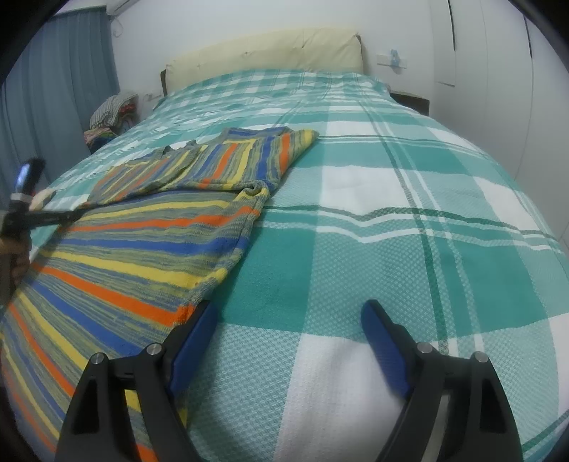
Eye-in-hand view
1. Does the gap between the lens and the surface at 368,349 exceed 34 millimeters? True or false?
true
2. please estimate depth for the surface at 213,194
around 199 millimeters
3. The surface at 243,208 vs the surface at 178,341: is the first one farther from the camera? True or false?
true
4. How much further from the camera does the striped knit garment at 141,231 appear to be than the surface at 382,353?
around 98 millimeters
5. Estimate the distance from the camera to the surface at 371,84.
around 1004 millimeters
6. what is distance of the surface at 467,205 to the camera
around 143 millimeters
